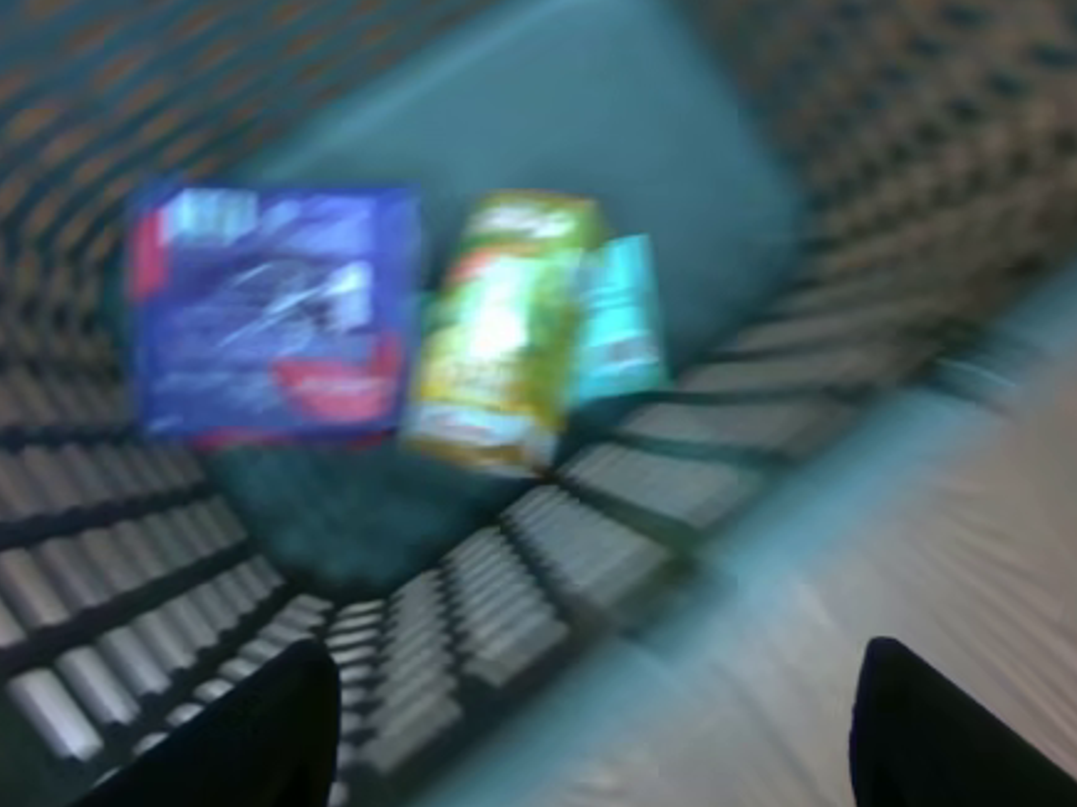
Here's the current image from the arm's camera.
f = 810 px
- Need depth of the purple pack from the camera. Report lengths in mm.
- 370 mm or so.
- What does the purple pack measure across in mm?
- Maybe 122 mm.
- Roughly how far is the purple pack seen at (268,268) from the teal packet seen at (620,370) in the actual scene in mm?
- approx 179 mm
